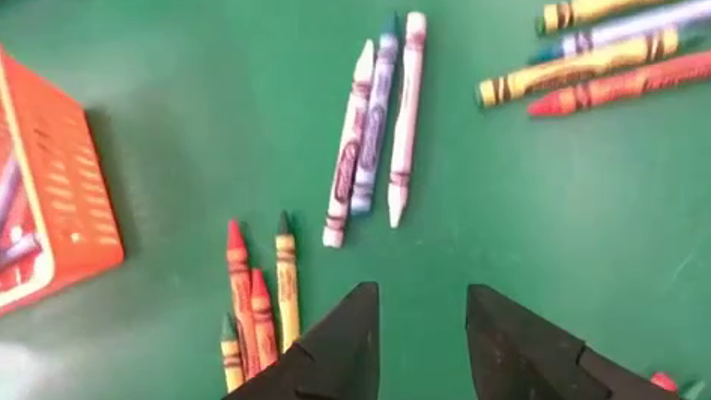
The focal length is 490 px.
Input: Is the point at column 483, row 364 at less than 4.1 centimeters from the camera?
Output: No.
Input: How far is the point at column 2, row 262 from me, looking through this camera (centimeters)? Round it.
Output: Roughly 27 centimeters.
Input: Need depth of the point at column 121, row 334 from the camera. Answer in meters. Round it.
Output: 0.25 meters from the camera.
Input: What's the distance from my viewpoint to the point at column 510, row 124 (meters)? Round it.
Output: Somewhere near 0.21 meters.
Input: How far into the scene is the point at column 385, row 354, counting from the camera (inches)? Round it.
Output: The depth is 8 inches.
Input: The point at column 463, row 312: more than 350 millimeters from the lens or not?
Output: No.
